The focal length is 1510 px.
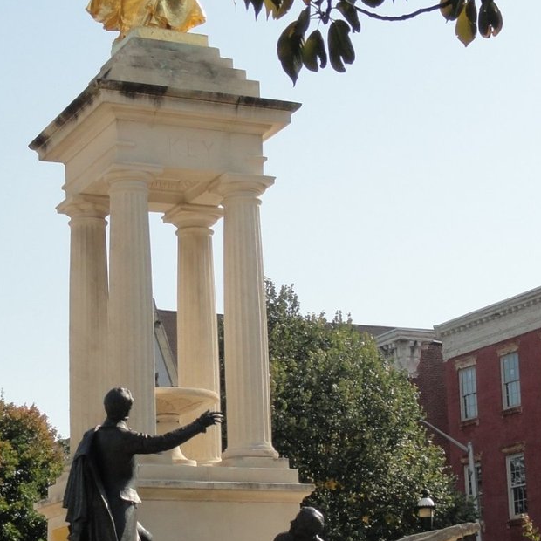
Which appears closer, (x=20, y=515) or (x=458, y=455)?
(x=20, y=515)

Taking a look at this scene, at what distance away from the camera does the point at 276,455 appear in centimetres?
1921

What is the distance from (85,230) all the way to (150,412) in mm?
3345

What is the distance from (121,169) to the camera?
19.1 metres

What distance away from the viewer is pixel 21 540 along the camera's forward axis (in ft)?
131

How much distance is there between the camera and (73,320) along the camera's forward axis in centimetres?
2089

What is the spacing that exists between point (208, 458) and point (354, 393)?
19346 mm

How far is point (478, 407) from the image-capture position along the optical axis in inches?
2051

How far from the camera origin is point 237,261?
19.6m

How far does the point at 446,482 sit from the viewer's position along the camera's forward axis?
40460 mm

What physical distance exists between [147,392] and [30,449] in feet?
82.5

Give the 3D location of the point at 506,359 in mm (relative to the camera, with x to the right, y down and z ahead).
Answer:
(7961, 2994, 51109)

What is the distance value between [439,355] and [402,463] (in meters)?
17.0

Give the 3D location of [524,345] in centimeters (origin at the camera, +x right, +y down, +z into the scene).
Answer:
(844, 251, 5032)

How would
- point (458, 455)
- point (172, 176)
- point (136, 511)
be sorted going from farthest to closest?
point (458, 455), point (172, 176), point (136, 511)

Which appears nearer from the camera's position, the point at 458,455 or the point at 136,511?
the point at 136,511

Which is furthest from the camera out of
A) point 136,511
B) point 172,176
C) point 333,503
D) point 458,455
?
point 458,455

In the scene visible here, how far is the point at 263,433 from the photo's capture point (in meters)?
19.3

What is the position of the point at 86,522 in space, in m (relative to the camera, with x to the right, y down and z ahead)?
(-1.72, 2.35, 13.98)

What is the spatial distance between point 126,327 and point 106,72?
331 cm

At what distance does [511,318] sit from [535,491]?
19.6ft

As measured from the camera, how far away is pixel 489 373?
51.8m

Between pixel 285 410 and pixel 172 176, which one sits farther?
pixel 285 410
